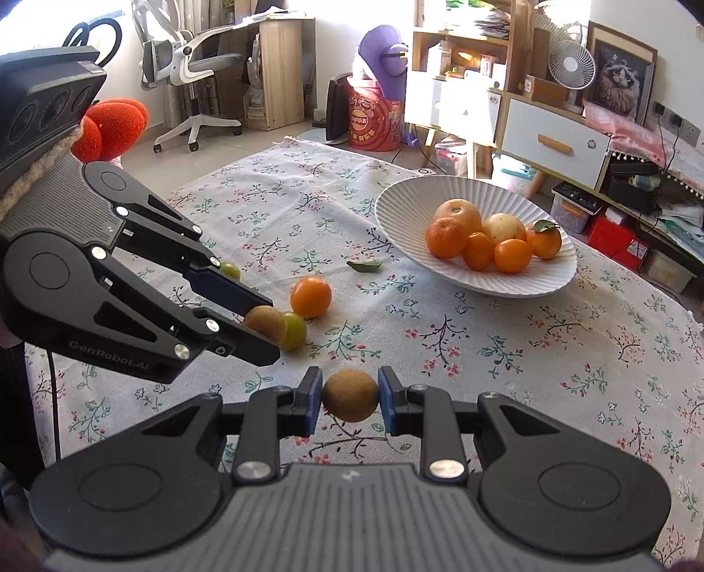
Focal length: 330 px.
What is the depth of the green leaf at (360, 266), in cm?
31.9
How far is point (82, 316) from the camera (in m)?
0.082
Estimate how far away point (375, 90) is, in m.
1.193
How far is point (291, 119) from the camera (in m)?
1.754
